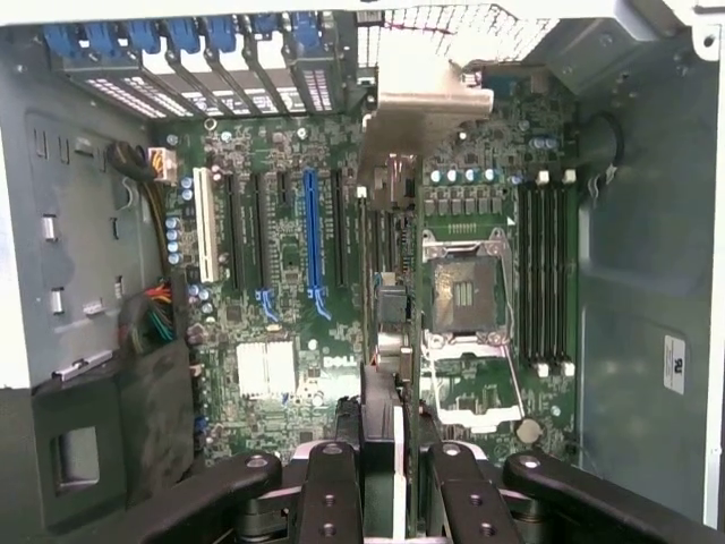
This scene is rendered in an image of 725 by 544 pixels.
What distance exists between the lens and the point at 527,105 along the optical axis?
1.111 feet

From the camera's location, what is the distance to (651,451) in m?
0.26

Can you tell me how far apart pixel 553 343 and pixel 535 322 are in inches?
0.92

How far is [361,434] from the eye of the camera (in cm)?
12.1

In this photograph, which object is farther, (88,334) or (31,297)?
(88,334)

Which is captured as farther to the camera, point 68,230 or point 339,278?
point 339,278

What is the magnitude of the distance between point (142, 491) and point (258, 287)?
15.5 centimetres

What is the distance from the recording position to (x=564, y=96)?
1.109 ft

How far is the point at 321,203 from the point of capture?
34.4cm

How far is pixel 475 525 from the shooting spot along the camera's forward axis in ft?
0.25

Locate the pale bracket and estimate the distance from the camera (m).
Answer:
(425, 95), 0.092 m

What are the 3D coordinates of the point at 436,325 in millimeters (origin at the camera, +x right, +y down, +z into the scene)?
(59, 38, 351)

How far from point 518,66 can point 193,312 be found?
0.30 m

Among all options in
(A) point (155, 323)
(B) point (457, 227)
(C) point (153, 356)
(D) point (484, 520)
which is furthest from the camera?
(B) point (457, 227)

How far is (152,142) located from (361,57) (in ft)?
0.57

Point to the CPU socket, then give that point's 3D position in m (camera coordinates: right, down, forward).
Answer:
[461, 297], at (0.078, 0.016, 0.350)

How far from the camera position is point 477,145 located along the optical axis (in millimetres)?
341

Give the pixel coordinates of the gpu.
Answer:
[382, 401]

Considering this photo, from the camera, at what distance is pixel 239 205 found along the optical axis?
0.34 meters

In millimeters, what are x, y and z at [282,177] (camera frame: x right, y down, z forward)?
(-60, -75, 337)

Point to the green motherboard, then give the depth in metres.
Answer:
(284, 329), 0.353 metres
